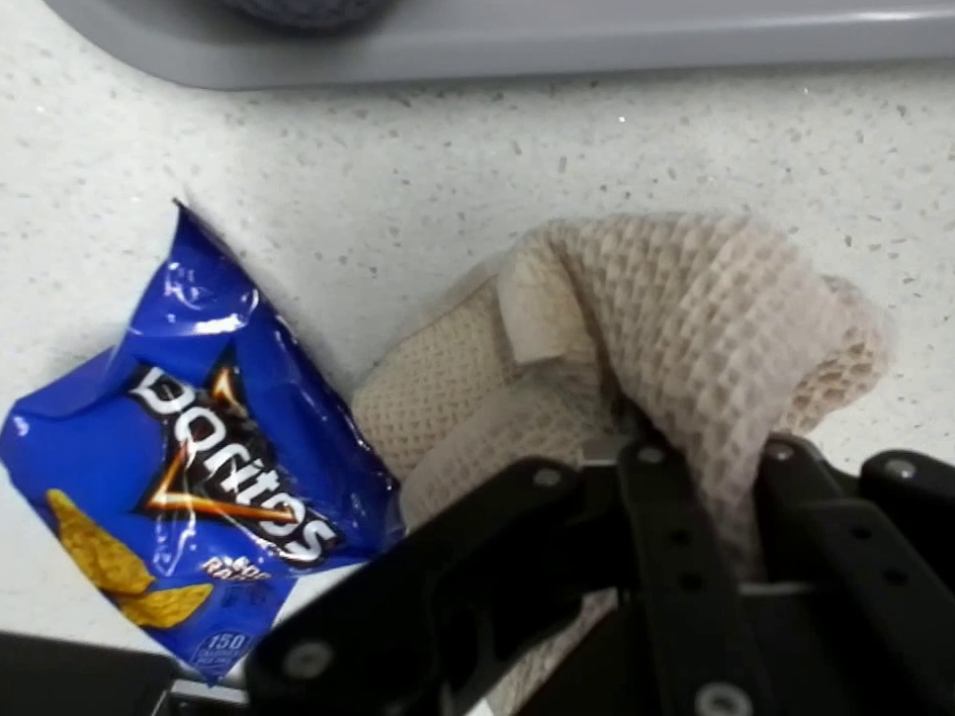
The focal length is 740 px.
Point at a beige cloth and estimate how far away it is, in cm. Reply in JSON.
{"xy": [694, 311], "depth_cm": 13.9}
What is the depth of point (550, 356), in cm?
15.7
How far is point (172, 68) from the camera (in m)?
0.194
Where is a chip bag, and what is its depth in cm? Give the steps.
Position in the image: (208, 434)
Endpoints: (72, 559), (309, 363)
Size in pixels = sqrt((309 - 72)^2 + (559 - 363)^2) = 308 px
Actual size: about 10.6 cm
Depth = focal length * actual size / size in pixels = 740 * 10.6 / 308 = 25.5 cm
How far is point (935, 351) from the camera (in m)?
0.223
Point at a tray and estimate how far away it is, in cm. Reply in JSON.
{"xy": [593, 49], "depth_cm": 17.4}
